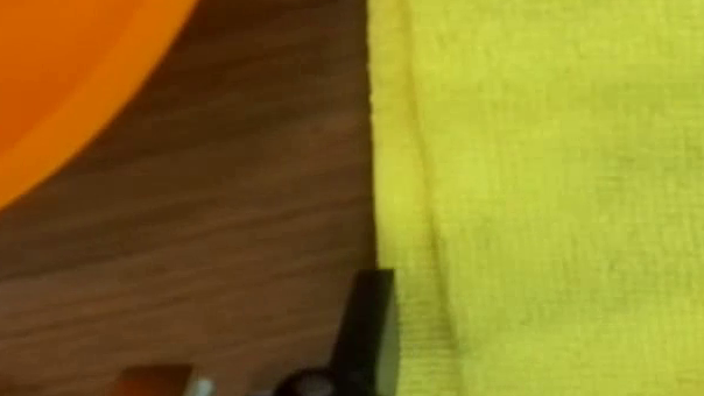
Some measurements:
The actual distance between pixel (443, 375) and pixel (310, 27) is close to 7 cm.
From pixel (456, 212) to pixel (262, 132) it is 4 cm.
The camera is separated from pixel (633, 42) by 15 cm.
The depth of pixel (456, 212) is 16 cm.
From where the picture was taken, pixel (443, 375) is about 16 cm away.
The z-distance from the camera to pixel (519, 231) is 16 cm.
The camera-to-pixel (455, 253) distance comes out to 16 cm.
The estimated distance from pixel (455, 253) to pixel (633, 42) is 5 cm.
